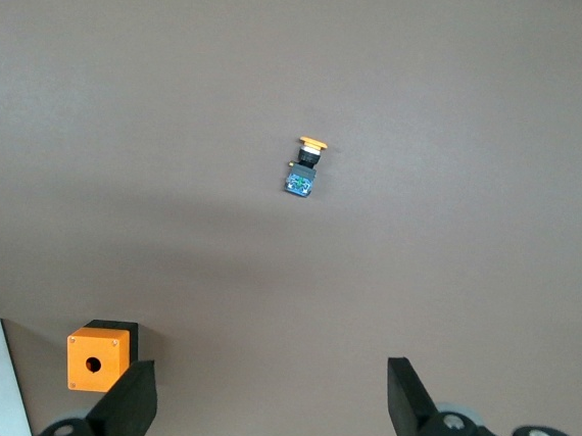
[INFO] true distance the spot at column 549, row 385 to the spot at column 164, row 137 (m): 0.667
[INFO] can see the orange square box: 1
[INFO] the spot at column 277, row 321 depth estimate (m): 0.579
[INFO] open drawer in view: 0
